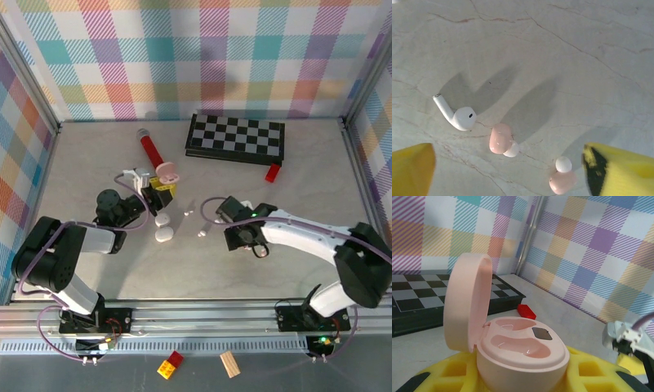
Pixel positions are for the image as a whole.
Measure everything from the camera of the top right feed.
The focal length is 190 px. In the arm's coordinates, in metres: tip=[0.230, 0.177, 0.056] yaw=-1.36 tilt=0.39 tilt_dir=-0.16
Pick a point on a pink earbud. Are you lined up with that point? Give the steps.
Pink earbud: at (500, 138)
Where the gripper would land: (499, 124)
Offset right in the image ~ 0.000 m
Offset up in the image ~ -0.008 m
Image right, in the arm's axes = (cos(yaw), sin(yaw)) = (cos(-1.36), sin(-1.36)) = (0.209, -0.978)
Image up, in the arm's axes = (-sin(yaw), cos(yaw)) = (0.978, 0.209)
Move = offset right * image right + offset up * image up = 0.000 * (0.209, -0.978) + (-0.008) * (0.978, 0.209) = (-0.008, -0.002) m
New position = tip + move = (0.230, 0.177) + (-0.008, -0.002) = (0.222, 0.175) m
Distance to move = sqrt((-0.008)**2 + (-0.002)**2) = 0.008 m
Lined up (within 0.02 m)? 0.008 < 0.02, so yes
